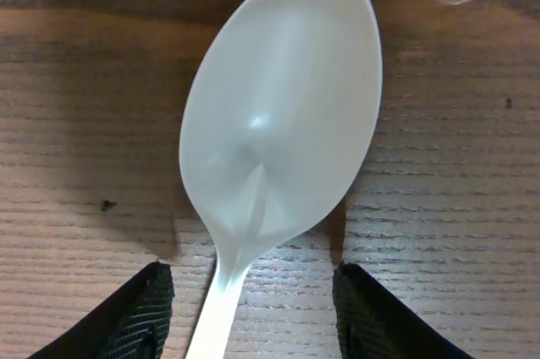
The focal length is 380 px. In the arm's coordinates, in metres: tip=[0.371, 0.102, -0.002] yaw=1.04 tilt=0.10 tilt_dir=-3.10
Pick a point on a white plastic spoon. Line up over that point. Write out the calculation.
White plastic spoon: at (281, 113)
Spot straight below the gripper: (245, 272)
Error right in the image ~ 0.007 m
Error up in the image ~ 0.043 m
Image right, in the arm's axes = (cos(yaw), sin(yaw)) = (cos(1.04), sin(1.04)) = (0.506, 0.862)
Image up, in the arm's axes = (-sin(yaw), cos(yaw)) = (-0.862, 0.506)
Move = error right * image right + error up * image up = 0.007 * (0.506, 0.862) + 0.043 * (-0.862, 0.506) = (-0.034, 0.028) m
Target = tip + move = (0.371, 0.102) + (-0.034, 0.028) = (0.337, 0.130) m
Length of the move = sqrt((-0.034)**2 + 0.028**2) = 0.044 m
Already lined up (within 0.02 m)? 0.044 >= 0.02, so no
